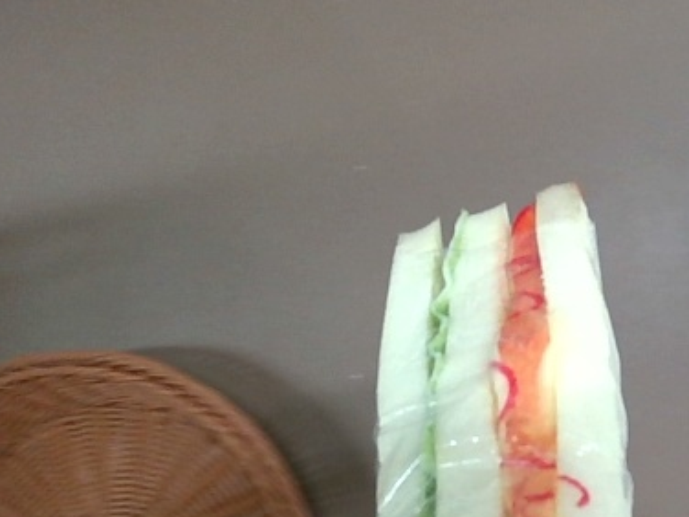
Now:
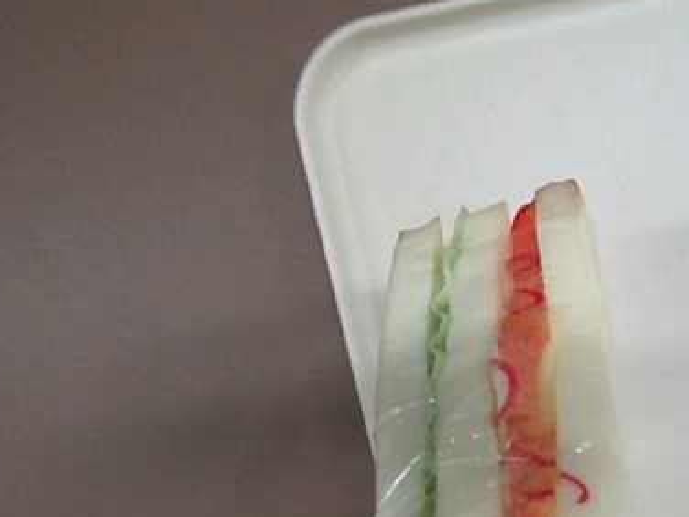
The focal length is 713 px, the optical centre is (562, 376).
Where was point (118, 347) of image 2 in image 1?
hidden
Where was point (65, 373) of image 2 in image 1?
hidden
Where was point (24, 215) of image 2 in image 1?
hidden
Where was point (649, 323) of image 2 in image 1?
out of view
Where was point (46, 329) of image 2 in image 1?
hidden
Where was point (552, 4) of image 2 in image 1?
out of view
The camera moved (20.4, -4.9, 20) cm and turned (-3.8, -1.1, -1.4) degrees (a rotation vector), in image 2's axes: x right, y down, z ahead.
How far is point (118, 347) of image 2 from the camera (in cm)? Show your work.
Match in image 1: hidden, so can't triangulate
Depth by eye ≈ 28.1 cm
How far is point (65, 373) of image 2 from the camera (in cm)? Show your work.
Match in image 1: hidden, so can't triangulate
Depth by eye ≈ 28.3 cm
